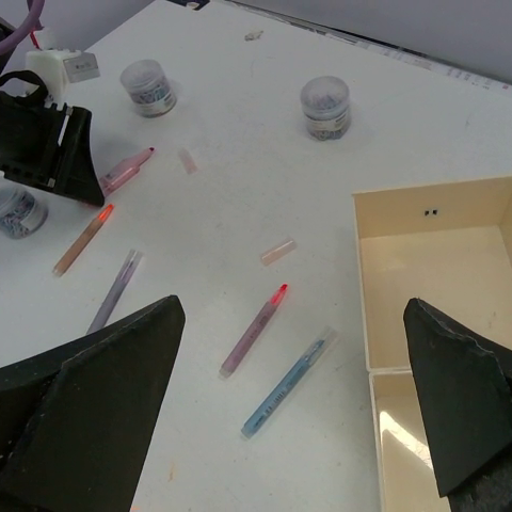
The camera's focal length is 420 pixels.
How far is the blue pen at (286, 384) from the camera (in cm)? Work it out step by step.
True size: about 12.2 cm
Edges: (244, 435), (332, 330)
Size in the image = sqrt((332 - 244)^2 + (435 - 330)^2) = 137 px
Distance = focal length * true size / size in the image = 420 * 12.2 / 137 = 37.4 cm
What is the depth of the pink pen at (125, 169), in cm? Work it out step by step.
True size: about 8.5 cm
Edges: (103, 188), (153, 148)
Size in the image = sqrt((153 - 103)^2 + (188 - 148)^2) = 64 px
Distance = focal length * true size / size in the image = 420 * 8.5 / 64 = 55.8 cm
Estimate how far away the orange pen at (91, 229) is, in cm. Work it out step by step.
True size: about 10.7 cm
Edges: (55, 275), (112, 204)
Size in the image = sqrt((112 - 55)^2 + (275 - 204)^2) = 91 px
Distance = focal length * true size / size in the image = 420 * 10.7 / 91 = 49.4 cm
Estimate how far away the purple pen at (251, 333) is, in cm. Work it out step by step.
True size: about 10.6 cm
Edges: (223, 374), (286, 285)
Size in the image = sqrt((286 - 223)^2 + (374 - 285)^2) = 109 px
Distance = focal length * true size / size in the image = 420 * 10.6 / 109 = 40.8 cm
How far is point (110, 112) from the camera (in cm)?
62.7
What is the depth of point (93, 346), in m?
0.096
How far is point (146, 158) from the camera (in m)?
0.560
